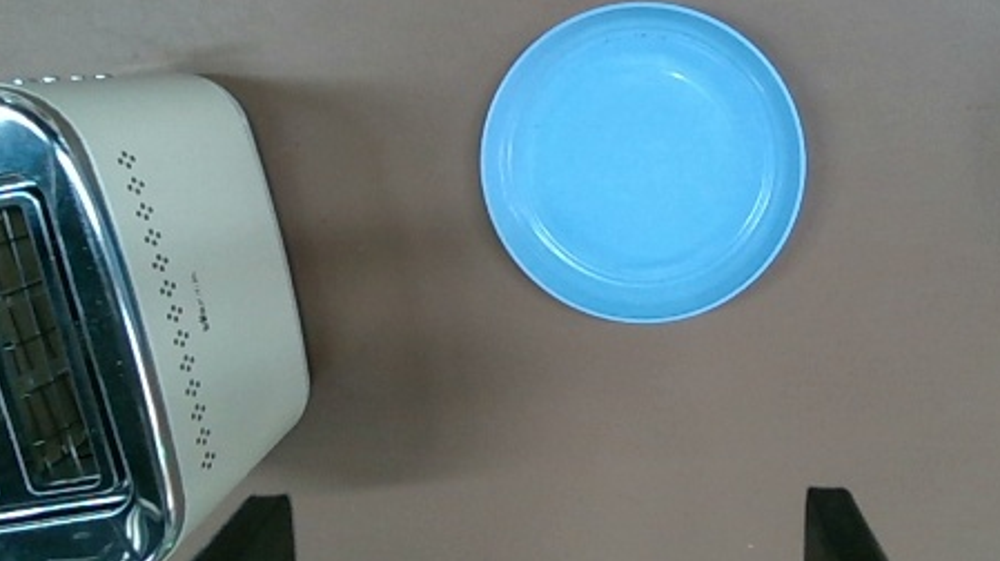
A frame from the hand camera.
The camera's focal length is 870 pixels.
[request] During a right-to-left gripper sweep in the camera's view, is the toaster reached before or after the gripper's present spot? Return JSON.
[reply] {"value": "after"}
[request] After spinning the image half a turn, is the toaster on the right-hand side? Return JSON.
[reply] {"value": "yes"}
